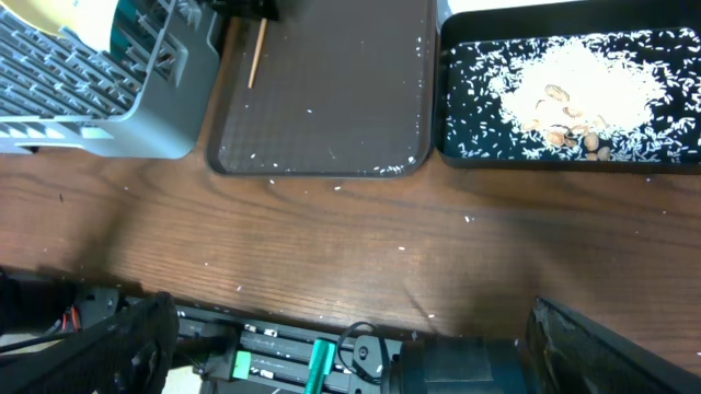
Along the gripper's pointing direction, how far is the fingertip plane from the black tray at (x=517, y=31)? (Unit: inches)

15.0 inches

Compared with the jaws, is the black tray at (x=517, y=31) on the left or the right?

Right

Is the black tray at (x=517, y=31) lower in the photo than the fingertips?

No

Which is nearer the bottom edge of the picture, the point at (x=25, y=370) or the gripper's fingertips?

The point at (x=25, y=370)

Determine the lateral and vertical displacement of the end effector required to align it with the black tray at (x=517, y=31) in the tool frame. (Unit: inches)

7.6 inches right, then 2.9 inches up

